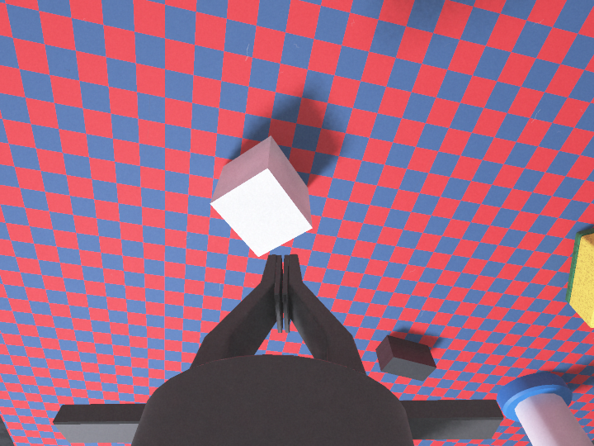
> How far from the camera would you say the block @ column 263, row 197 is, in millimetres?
around 238 millimetres
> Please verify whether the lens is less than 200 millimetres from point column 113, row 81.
no
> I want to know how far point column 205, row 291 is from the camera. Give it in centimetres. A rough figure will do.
around 37 centimetres
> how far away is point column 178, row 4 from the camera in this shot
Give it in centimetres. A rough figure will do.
around 23 centimetres
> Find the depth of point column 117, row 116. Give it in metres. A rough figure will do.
around 0.27 metres
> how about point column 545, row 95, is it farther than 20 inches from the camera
no
